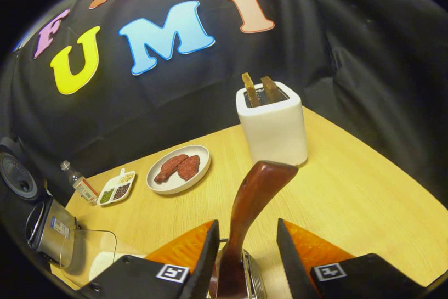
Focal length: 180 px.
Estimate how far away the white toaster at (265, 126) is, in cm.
33.1
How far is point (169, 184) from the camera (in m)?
0.447
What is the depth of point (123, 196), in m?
0.424
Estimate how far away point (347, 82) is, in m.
0.663
